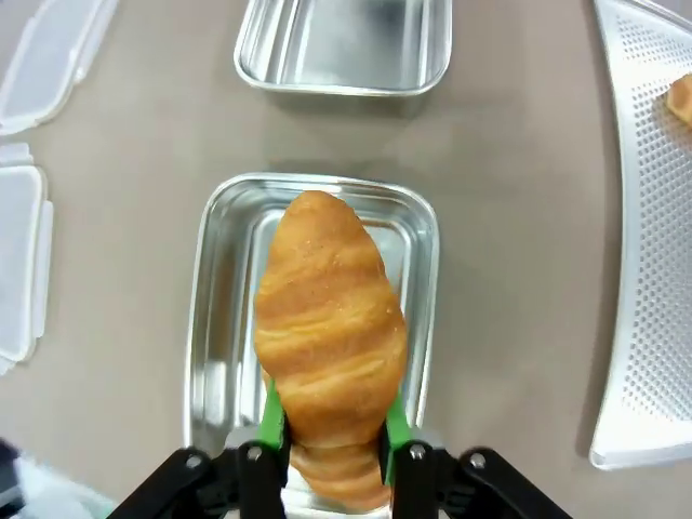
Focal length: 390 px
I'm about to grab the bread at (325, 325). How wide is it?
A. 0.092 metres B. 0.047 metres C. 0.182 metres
B
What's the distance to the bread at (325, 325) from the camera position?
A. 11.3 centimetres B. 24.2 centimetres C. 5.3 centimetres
A
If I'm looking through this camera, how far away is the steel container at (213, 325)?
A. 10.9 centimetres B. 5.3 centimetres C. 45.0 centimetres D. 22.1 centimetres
D
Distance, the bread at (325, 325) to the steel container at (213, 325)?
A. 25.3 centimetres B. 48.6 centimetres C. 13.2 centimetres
C
